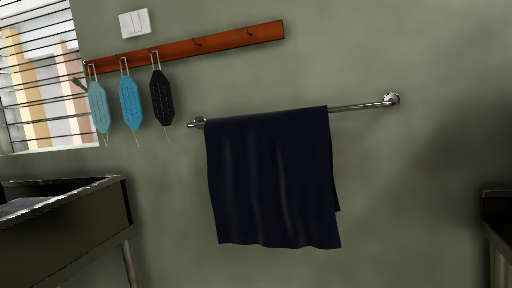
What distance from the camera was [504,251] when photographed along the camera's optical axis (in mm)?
659

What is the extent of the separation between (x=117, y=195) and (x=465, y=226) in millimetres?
1048

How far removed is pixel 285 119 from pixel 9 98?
4.216 ft

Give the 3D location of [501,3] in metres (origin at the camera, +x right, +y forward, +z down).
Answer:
(0.560, 0.696, -0.320)

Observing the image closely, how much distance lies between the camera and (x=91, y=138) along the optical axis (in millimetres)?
3769

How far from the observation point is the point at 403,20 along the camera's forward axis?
0.760 metres

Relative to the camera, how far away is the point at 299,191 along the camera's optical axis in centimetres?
81.2

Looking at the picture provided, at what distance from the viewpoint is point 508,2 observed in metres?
0.692

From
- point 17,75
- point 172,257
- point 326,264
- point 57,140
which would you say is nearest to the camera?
point 326,264

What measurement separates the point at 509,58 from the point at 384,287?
68.1cm

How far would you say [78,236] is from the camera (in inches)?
34.82

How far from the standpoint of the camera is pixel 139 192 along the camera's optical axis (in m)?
1.100

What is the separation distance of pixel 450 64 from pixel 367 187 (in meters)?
0.373

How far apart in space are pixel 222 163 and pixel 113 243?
484 millimetres

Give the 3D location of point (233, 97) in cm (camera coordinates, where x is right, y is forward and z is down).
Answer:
(-6.8, 92.9, -14.1)

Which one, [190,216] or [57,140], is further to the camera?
[57,140]

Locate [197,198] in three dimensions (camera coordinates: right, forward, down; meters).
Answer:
(-0.198, 1.032, 0.184)

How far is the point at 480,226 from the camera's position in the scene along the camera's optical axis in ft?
2.597

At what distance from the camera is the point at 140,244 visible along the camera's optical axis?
45.00 inches

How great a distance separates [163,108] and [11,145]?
874 mm

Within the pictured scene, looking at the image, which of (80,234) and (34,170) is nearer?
(80,234)

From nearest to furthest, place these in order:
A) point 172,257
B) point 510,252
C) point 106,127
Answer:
point 510,252
point 106,127
point 172,257

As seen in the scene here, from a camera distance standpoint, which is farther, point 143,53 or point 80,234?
point 143,53
